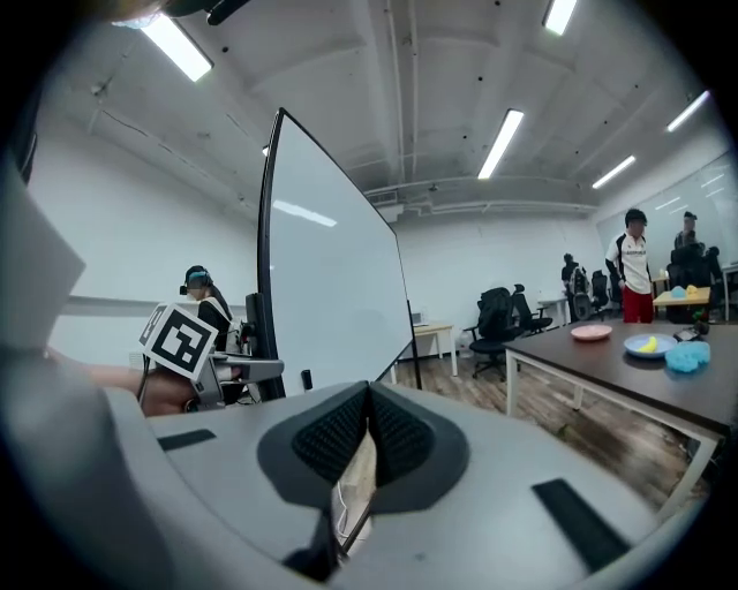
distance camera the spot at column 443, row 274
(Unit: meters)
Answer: 3.368 meters.
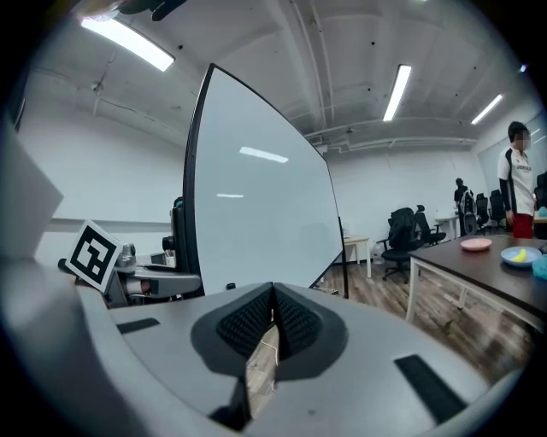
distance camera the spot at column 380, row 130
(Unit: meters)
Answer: 2.539 meters.
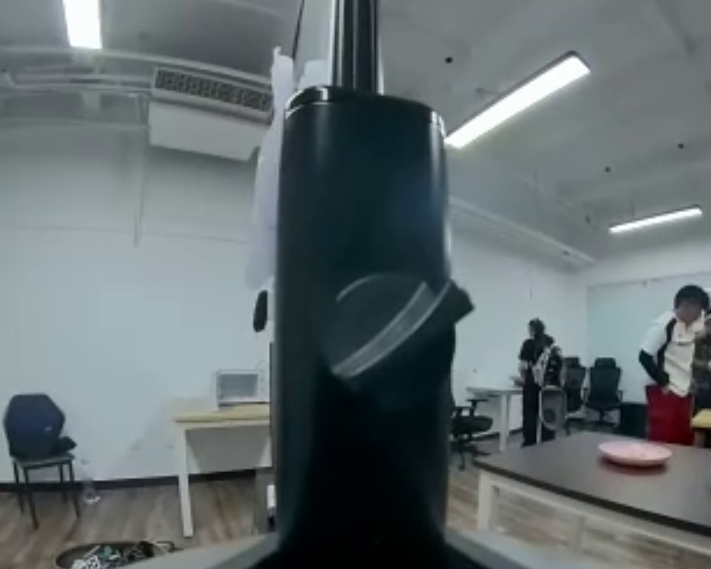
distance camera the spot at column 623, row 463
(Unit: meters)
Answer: 0.922 meters.
